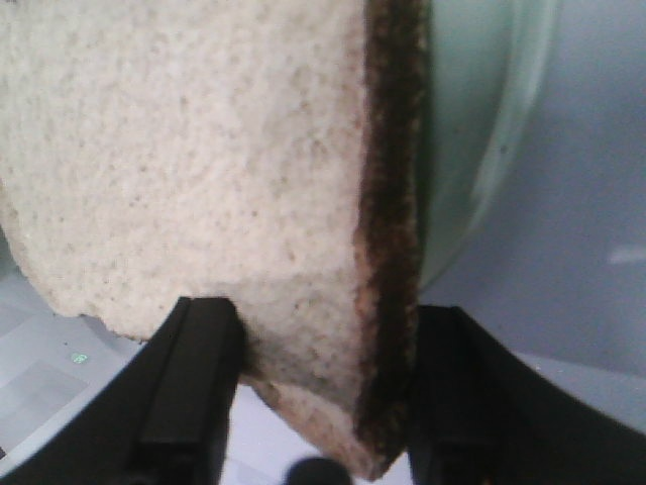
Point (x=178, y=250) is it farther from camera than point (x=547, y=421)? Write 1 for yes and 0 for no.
1
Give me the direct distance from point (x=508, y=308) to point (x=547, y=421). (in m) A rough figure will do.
0.05 metres
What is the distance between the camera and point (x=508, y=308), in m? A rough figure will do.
0.12 metres
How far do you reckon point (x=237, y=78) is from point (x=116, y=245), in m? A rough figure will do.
0.06 metres
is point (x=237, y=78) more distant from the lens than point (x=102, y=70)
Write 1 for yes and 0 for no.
0
